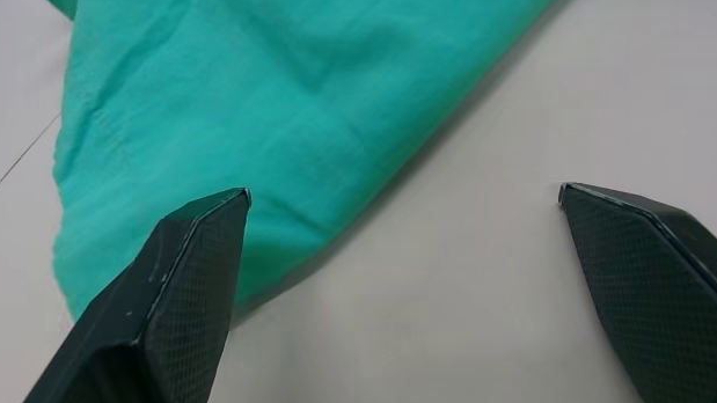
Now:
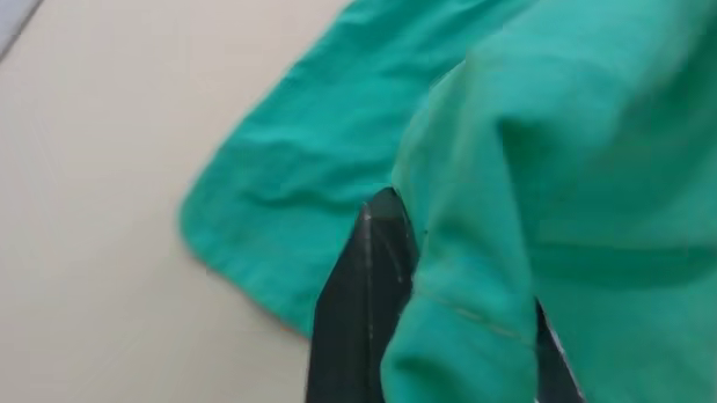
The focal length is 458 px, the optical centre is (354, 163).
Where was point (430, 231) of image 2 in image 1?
moved
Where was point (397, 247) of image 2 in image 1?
on the gripper
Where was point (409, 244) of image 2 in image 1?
on the gripper
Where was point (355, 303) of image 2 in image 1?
on the gripper
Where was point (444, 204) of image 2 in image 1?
moved
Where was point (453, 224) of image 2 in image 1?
moved
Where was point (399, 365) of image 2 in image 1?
moved
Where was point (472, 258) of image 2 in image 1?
moved
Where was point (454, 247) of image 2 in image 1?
moved
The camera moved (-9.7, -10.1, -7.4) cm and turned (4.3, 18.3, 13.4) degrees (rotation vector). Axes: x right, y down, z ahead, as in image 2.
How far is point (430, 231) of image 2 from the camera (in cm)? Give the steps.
Match in image 1: it moved, so can't triangulate
Estimated depth ≈ 6.8 cm
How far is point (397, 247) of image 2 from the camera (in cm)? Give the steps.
Match in image 1: it moves with the camera, so can't triangulate
Estimated depth ≈ 7.0 cm
